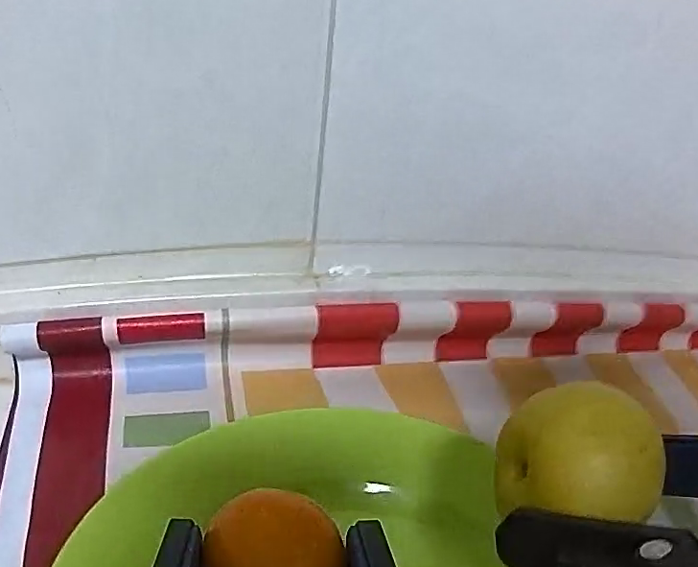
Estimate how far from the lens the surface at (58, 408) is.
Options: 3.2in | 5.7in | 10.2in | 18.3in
10.2in
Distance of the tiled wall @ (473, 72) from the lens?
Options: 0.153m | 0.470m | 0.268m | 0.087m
0.268m
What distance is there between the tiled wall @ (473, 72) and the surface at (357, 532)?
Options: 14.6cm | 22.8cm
22.8cm
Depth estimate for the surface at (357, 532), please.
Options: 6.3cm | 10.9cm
10.9cm
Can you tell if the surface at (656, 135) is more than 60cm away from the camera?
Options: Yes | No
No
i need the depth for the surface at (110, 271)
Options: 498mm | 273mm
273mm
